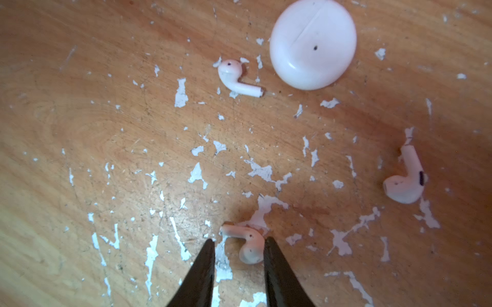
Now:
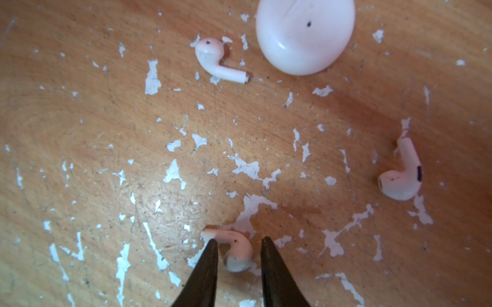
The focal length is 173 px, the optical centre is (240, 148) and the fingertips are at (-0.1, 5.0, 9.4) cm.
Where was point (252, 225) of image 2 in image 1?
[265, 223]
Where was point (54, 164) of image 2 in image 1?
[99, 165]
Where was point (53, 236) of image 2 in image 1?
[95, 226]
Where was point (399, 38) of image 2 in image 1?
[400, 55]
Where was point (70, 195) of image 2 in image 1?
[110, 191]
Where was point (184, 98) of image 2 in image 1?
[207, 110]
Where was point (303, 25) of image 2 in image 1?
[310, 49]
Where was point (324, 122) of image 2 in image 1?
[331, 131]
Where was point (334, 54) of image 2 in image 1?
[339, 71]
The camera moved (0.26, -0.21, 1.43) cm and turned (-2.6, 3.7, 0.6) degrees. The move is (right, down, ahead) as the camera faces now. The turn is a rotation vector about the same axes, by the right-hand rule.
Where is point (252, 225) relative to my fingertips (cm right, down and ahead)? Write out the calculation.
Same point in image 1: (265, 223)
Lens distortion: small
Corrected for the turn = (265, 223) rotated by (2.6, -3.7, -0.6) degrees = (254, 213)
Shift in y = 213 - 225 = -12 px
Pixels from centre = 213 - 148 = 65 px
Depth = (focal length * move down - pixels from centre * move ahead) / shift = (173 * (-0.21) - 65 * 1.43) / (-12) = (-36.33 - 92.95) / (-12) = -129.28 / (-12) = 10.8 cm
Right of the camera ≈ 0.8 cm
Down from the camera ≈ 4.6 cm
From the fingertips = (right, down, depth) - fingertips = (0.8, 4.6, 10.8) - (-0.1, 5.0, 9.4) = (0.9, -0.4, 1.4) cm
Between the fingers? maybe
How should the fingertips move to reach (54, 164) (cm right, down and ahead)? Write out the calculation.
Same point in image 1: (99, 165)
Lens distortion: small
Corrected for the turn = (99, 165) rotated by (2.6, -3.7, -0.6) degrees = (80, 159)
Shift in x = 80 - 54 = 26 px
Pixels from centre = 80 - 240 = -160 px
Depth = (focal length * move right - pixels from centre * move ahead) / shift = (173 * 0.26 - (-160) * 1.43) / 26 = (44.98 - (-228.8)) / 26 = 273.78 / 26 = 10.5 cm
Right of the camera = (x - centre x) * depth / focal length = (54 - 240) * 10.5 / 173 = -11.3 cm
Down from the camera = (y - centre y) * depth / focal length = (164 - 148) * 10.5 / 173 = 1.0 cm
From the fingertips = (right, down, depth) - fingertips = (-11.3, 1.0, 10.5) - (-0.1, 5.0, 9.4) = (-11.2, -4.0, 1.1) cm
Between the fingers? no
